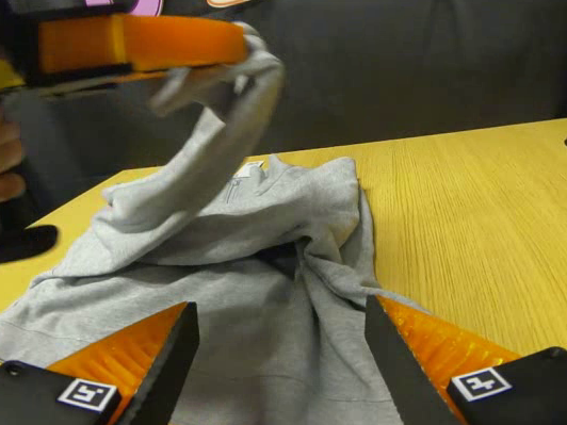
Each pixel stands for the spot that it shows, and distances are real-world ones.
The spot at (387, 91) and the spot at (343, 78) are 93 mm apart.
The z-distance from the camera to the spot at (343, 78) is 619 mm.
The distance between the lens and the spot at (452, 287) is 255 mm.
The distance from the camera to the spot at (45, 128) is 823 mm.
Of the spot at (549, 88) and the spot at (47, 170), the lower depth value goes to the spot at (549, 88).
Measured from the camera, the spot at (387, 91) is 619 mm away.
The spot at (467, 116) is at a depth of 607 mm.
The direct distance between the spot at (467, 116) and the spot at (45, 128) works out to 1120 mm.
